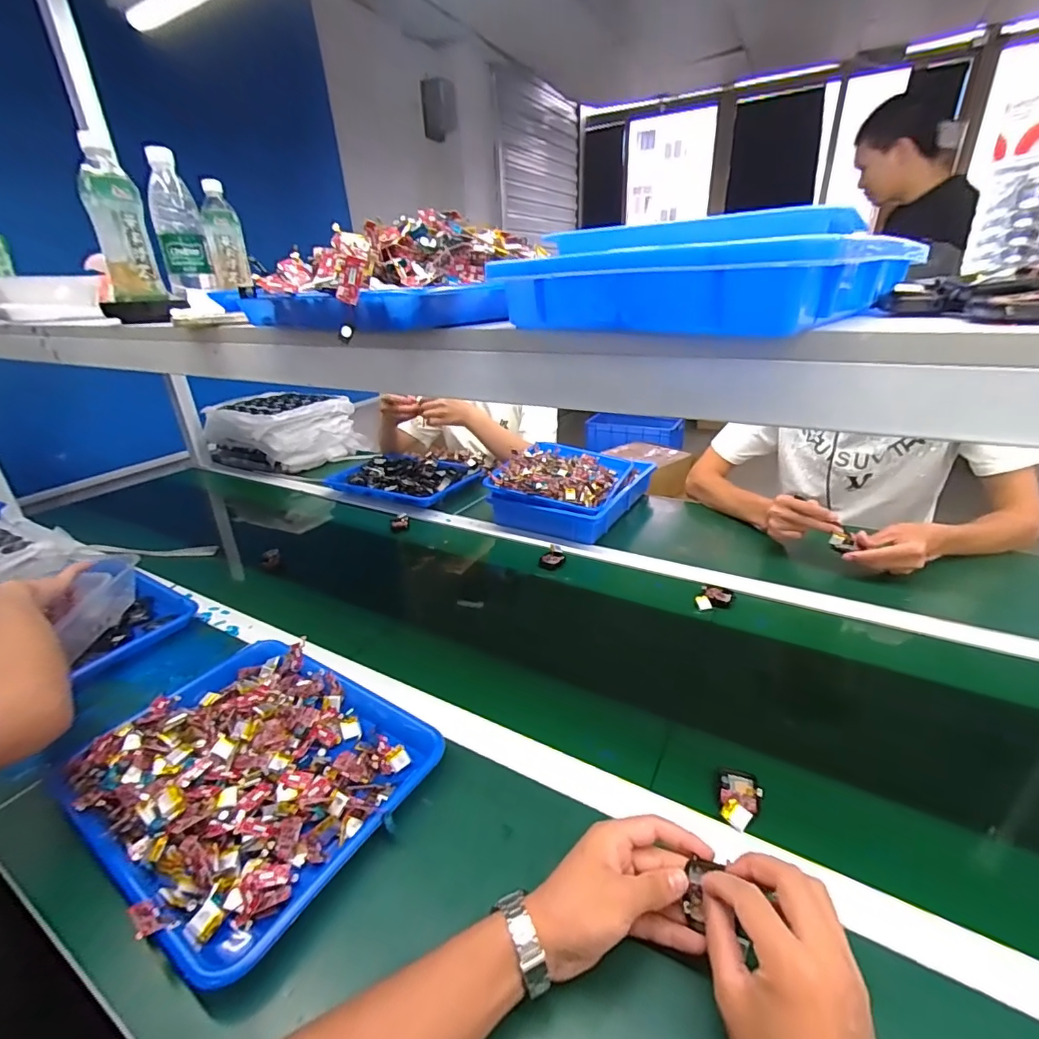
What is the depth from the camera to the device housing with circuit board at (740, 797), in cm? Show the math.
Edge pixels: (739, 771), (740, 832)
Real size across the line of sight: about 5.7 cm
Size in pixels = sqrt((740 - 739)^2 + (832 - 771)^2) = 61 px
Focal length: about 500 px
Depth = focal length * real size / size in pixels = 500 * 5.7 / 61 = 46.7 cm
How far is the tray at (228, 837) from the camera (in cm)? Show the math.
Edge pixels: (425, 722), (186, 984)
Real size across the line of sight: about 36.8 cm
Size in pixels = sqrt((425 - 186)^2 + (984 - 722)^2) = 355 px
Depth = focal length * real size / size in pixels = 500 * 36.8 / 355 = 51.8 cm
